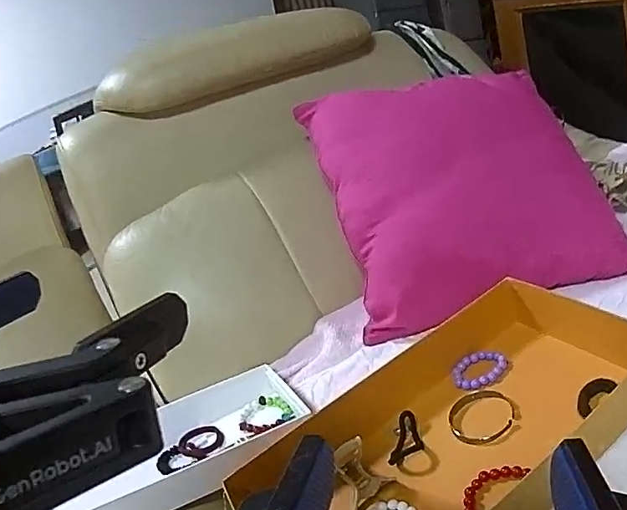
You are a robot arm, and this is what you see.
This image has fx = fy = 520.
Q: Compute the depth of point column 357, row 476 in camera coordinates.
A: about 424 mm
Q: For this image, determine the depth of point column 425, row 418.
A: about 459 mm
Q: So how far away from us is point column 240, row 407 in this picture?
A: about 583 mm
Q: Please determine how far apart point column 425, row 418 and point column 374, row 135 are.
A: about 368 mm
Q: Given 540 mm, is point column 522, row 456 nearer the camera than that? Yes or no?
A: yes
